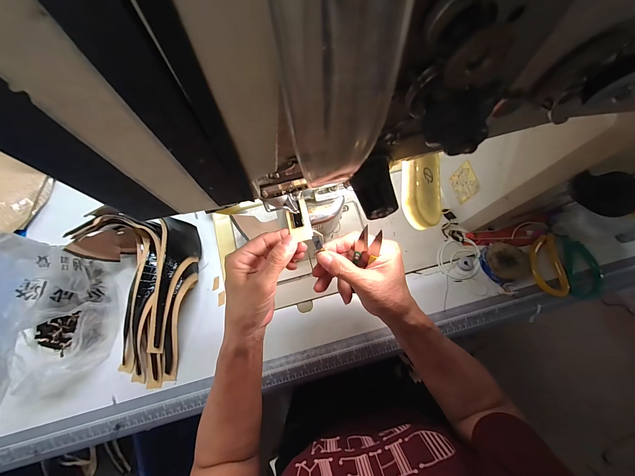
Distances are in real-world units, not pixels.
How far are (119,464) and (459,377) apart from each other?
649 mm

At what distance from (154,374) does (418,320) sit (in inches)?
14.58

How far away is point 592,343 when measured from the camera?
3.701 feet

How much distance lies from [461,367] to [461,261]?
185 mm

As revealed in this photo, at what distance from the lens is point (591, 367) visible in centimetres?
112.6

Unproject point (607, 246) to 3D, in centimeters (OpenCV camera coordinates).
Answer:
(47.3, 1.5, 44.4)

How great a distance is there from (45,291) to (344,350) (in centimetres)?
42.3

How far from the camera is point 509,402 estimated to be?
0.309 metres

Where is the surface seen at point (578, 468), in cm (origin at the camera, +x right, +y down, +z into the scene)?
(90.2, 79.7, 94.0)

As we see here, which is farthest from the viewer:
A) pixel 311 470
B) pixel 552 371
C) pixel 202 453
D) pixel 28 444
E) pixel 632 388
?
pixel 552 371

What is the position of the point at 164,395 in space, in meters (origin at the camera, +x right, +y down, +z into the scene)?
(-0.209, 0.215, 0.371)

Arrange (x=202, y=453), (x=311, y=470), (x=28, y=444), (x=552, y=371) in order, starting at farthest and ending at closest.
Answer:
(x=552, y=371), (x=28, y=444), (x=202, y=453), (x=311, y=470)

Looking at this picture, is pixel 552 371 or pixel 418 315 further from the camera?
pixel 552 371

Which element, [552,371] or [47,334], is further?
[552,371]

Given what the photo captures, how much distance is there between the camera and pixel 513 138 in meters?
0.302

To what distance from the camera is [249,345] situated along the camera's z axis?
27.0 centimetres

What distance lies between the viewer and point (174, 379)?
0.390 meters

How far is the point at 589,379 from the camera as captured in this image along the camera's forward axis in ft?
3.707

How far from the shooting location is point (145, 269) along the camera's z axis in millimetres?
404

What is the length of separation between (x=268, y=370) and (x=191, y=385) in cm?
10.7

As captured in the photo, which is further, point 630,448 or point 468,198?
point 630,448

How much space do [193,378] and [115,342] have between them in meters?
0.128

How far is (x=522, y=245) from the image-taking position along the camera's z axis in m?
0.445
